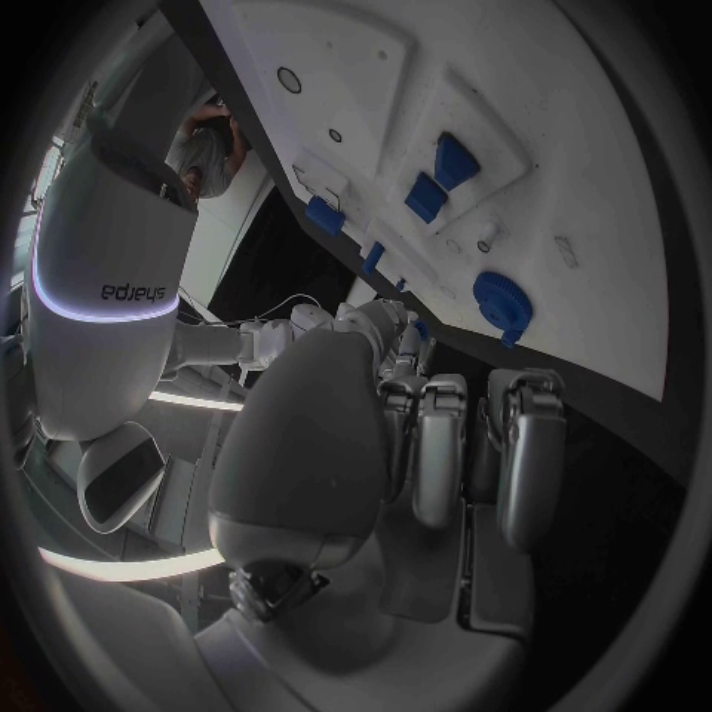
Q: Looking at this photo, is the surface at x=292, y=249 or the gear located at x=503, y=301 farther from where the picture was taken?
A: the surface at x=292, y=249
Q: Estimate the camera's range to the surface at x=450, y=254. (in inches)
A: 7.2 inches
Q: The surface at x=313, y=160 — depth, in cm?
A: 18.2 centimetres
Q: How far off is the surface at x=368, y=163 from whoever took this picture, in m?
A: 0.133 metres
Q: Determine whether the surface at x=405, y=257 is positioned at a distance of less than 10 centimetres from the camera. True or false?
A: false
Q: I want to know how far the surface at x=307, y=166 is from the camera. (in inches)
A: 7.2 inches
